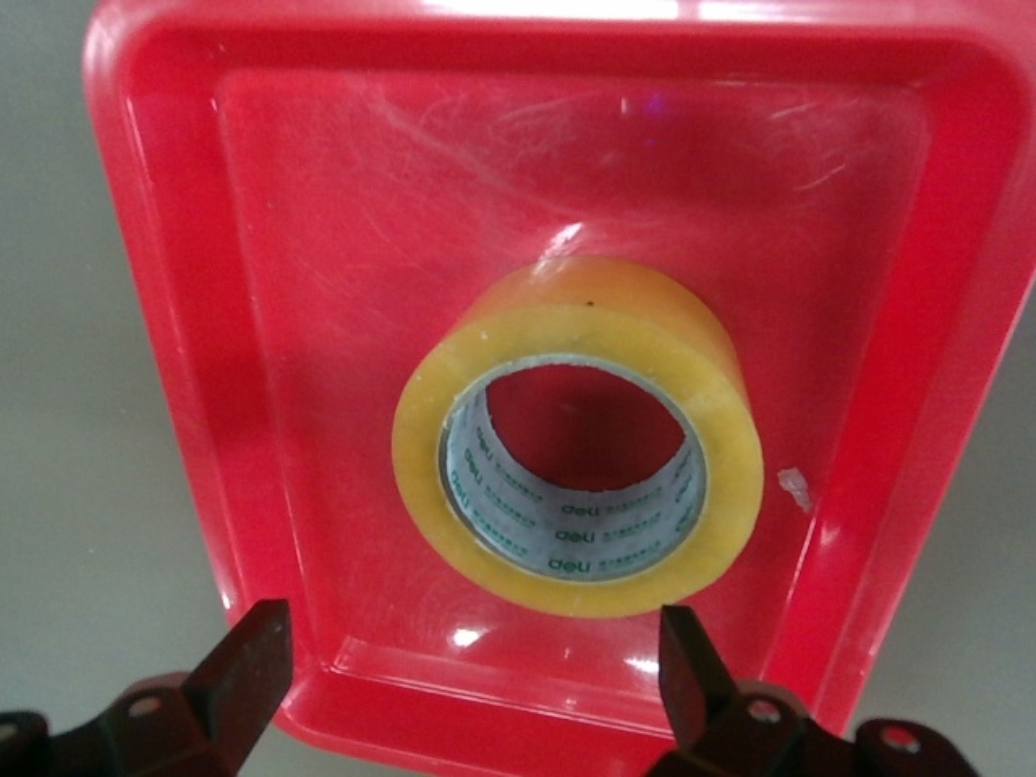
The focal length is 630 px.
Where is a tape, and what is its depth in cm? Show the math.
Position in the image: (556, 549)
Edges: (525, 268), (620, 616)
Apparent size = √((620 − 525)² + (616 − 268)²) = 361 px
Actual size ≈ 11.8 cm
Distance from the camera = focal length × actual size ÷ apparent size = 630 × 11.8 ÷ 361 = 20.6 cm
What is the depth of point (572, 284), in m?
0.18
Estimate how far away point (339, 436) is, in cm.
26.0
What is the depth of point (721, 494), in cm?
17.8
